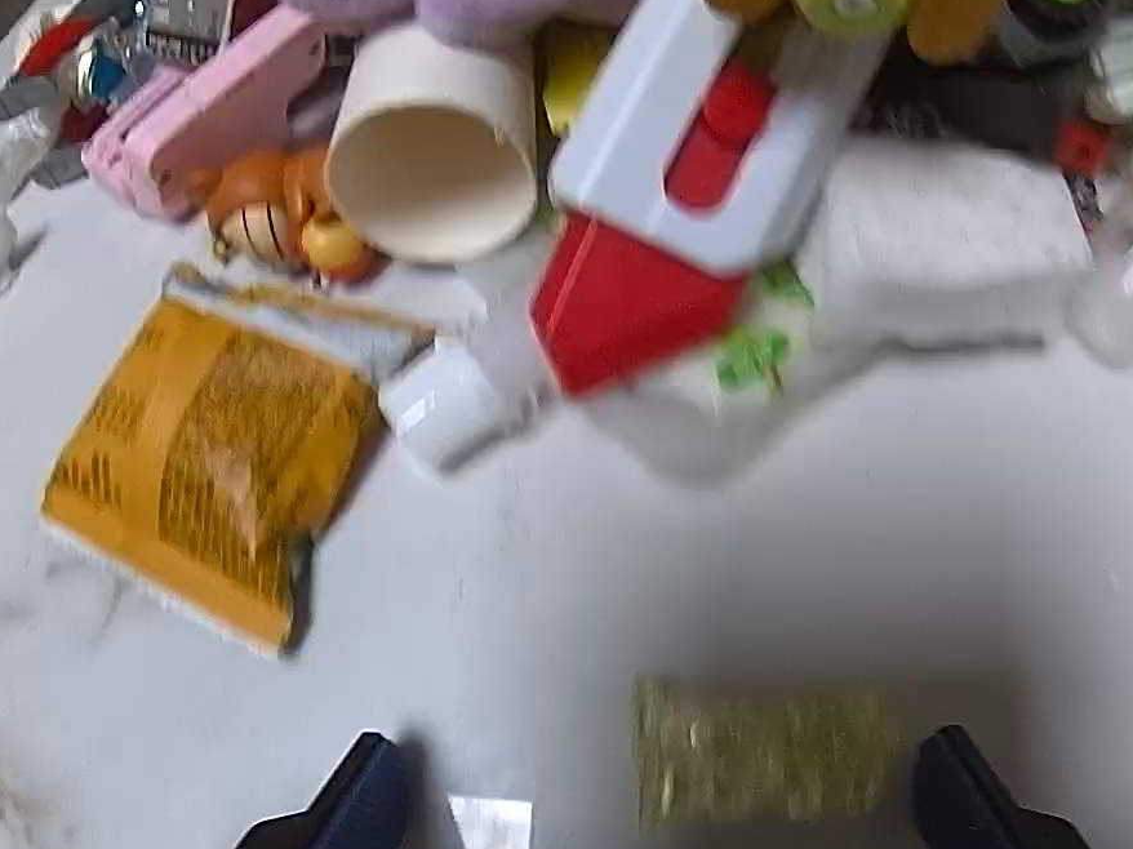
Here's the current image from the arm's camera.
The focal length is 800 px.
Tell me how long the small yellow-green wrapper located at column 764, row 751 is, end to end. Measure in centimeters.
approx. 4.1 centimeters
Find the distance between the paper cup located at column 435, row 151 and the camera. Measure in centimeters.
approx. 12.4 centimeters
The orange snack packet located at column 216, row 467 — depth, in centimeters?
approx. 11.8 centimeters
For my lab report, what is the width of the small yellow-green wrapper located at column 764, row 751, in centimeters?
approx. 2.0 centimeters
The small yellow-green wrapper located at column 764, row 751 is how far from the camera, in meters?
approx. 0.120 meters
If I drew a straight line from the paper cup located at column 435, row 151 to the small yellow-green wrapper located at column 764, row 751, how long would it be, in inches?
approx. 4.6 inches
